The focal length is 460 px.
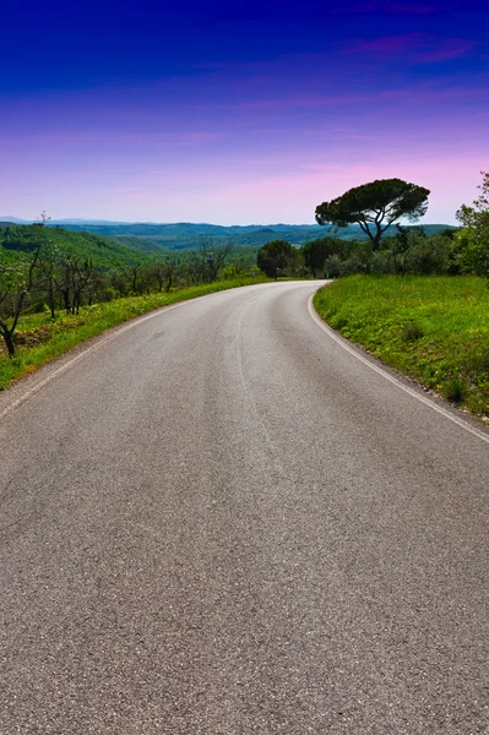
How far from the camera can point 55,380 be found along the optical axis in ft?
31.5

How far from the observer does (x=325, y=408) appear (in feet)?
25.3

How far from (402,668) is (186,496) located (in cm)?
263

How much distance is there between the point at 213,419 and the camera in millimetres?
7109

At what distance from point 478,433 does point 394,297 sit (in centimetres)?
1370

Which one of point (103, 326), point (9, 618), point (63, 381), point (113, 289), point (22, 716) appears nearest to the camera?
point (22, 716)

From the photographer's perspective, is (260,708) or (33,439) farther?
(33,439)

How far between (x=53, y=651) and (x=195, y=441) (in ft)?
11.4

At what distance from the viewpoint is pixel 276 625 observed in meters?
3.13

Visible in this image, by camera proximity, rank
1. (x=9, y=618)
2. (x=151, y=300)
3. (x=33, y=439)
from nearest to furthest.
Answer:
(x=9, y=618), (x=33, y=439), (x=151, y=300)

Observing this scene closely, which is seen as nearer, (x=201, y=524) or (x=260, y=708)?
(x=260, y=708)

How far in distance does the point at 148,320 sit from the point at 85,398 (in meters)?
10.7

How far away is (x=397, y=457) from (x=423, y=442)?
27.5 inches

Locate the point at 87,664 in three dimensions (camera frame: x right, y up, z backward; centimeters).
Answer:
(-97, -183, -283)

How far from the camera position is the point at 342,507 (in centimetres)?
464

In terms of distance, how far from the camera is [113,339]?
1423cm

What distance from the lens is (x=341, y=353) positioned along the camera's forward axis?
12.2 m

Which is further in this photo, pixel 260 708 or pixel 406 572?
pixel 406 572

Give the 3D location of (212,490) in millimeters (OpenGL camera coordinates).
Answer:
(-346, -1338, -4984)

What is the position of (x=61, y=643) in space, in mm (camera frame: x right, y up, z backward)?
(-1190, -1801, -2990)

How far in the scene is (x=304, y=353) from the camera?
39.7ft

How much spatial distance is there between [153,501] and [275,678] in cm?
236

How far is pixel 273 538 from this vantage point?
4.14 metres
